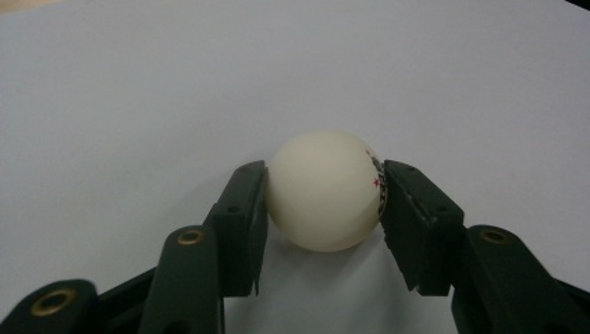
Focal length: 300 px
Q1. Set the gripper width for the ping-pong ball seen at [326, 191]: how wide is it? Give it in cm. Roughly is fine.
A1. 3

